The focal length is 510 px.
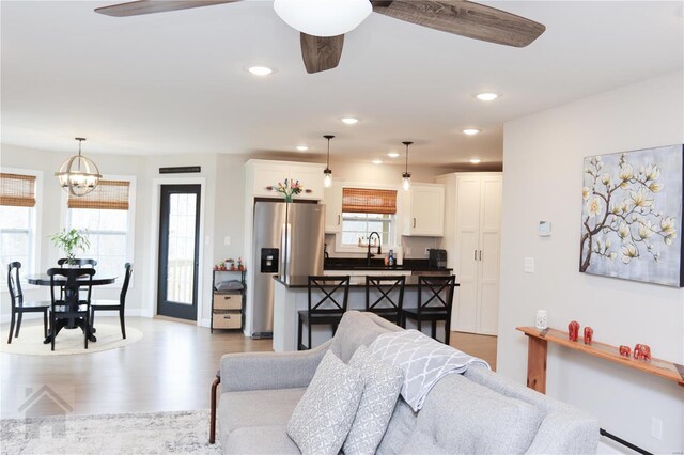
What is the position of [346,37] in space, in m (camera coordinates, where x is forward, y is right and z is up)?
(2.65, 0.03, 0.99)

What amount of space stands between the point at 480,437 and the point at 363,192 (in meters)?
5.92

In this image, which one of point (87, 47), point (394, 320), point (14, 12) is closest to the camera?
point (14, 12)

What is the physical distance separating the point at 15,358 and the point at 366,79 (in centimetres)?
452

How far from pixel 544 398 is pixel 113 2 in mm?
2460

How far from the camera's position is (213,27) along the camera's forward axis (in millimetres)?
2584

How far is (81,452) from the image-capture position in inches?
122

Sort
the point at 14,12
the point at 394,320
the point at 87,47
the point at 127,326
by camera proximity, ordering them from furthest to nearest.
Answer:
the point at 127,326
the point at 394,320
the point at 87,47
the point at 14,12

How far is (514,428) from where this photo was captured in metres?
1.59

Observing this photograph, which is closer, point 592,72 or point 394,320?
point 592,72

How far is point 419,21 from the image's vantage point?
1.70 meters

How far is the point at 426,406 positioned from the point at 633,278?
6.36 feet

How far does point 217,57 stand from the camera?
3039mm

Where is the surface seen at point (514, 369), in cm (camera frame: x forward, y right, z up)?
(430, 146, -120)

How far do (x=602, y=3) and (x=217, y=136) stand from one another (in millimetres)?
4407

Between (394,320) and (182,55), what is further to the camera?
(394,320)

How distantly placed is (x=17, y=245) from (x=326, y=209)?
4.43 metres

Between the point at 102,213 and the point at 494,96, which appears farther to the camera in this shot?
the point at 102,213

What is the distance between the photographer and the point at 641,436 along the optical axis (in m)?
3.15

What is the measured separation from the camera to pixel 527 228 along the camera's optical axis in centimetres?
422

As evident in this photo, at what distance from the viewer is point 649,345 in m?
3.11

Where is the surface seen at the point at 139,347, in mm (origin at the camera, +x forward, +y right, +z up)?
(5773, -2304, -1368)

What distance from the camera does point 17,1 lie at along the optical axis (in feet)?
7.61
